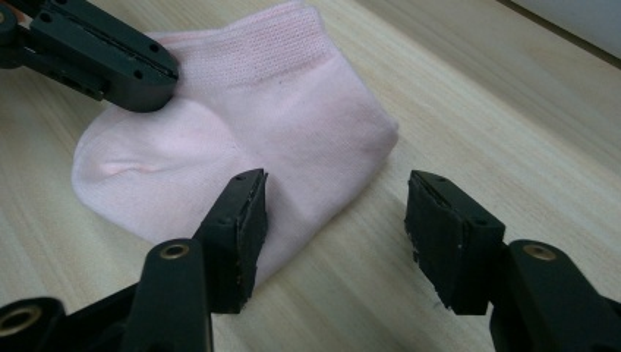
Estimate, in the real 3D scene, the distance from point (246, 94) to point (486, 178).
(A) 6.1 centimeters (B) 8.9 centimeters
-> B
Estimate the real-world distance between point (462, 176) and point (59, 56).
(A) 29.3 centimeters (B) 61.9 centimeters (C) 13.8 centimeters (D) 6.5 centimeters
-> C
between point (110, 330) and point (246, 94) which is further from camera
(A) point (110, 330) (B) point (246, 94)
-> B
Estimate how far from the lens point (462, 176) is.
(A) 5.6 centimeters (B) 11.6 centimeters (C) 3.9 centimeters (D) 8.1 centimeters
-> B
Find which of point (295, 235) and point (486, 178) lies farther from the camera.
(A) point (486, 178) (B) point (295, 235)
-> A
